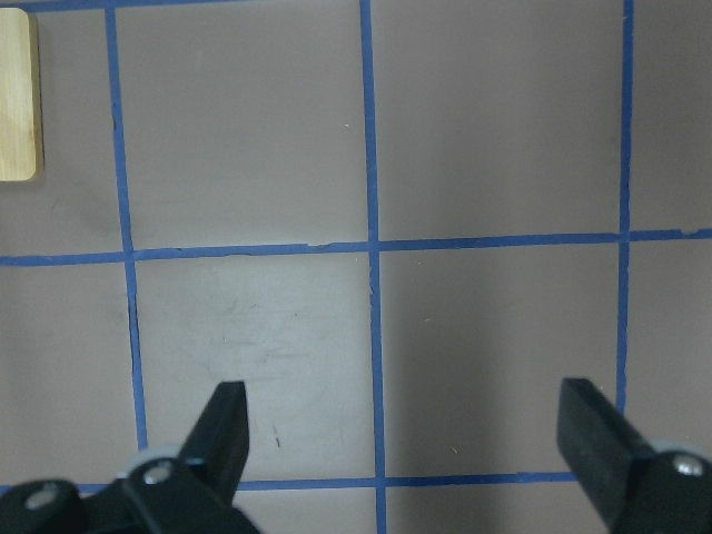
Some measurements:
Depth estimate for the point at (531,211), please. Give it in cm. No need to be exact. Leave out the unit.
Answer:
50
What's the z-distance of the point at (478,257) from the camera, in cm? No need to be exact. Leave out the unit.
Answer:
50
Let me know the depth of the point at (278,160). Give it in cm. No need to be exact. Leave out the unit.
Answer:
50
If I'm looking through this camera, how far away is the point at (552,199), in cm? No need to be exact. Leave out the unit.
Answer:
50
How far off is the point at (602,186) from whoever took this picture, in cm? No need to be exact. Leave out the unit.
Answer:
50
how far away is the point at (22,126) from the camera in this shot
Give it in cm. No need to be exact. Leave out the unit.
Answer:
49
